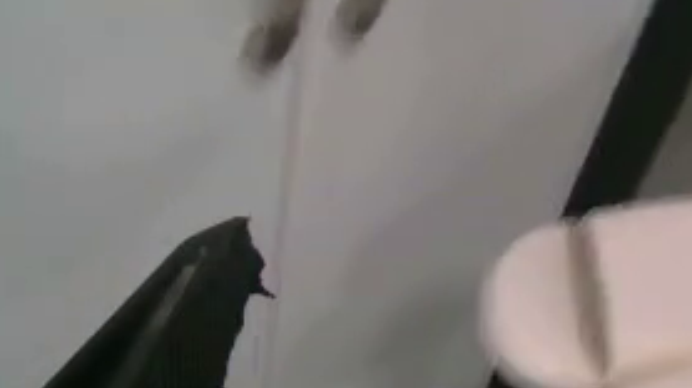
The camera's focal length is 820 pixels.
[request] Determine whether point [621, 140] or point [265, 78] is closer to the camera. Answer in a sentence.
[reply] Between point [621, 140] and point [265, 78], the one more in the foreground is point [265, 78].
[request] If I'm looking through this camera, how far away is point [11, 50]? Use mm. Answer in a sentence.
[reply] The distance from the camera to point [11, 50] comes out to 221 mm.
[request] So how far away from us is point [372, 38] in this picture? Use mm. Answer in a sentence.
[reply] Point [372, 38] appears at a camera distance of 335 mm.
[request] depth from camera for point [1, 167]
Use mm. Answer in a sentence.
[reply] Relative to the camera, point [1, 167] sits at a depth of 232 mm.
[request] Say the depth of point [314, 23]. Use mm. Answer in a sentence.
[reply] The camera is separated from point [314, 23] by 303 mm.
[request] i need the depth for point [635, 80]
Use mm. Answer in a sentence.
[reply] The distance from the camera to point [635, 80] is 629 mm.
